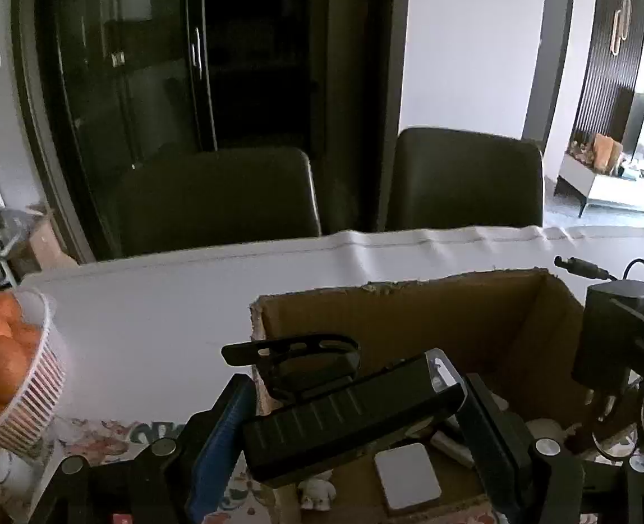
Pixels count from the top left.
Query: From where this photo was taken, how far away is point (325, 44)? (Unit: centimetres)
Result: Depth: 121.2 centimetres.
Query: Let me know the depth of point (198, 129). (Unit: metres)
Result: Looks like 1.254 metres.
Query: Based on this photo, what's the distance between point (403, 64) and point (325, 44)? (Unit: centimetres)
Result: 35.4 centimetres or so.
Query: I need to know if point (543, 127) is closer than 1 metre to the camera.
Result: no
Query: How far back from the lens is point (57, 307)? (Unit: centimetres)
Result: 42.8 centimetres from the camera.
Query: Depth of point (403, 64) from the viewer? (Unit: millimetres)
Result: That's 1078 millimetres.
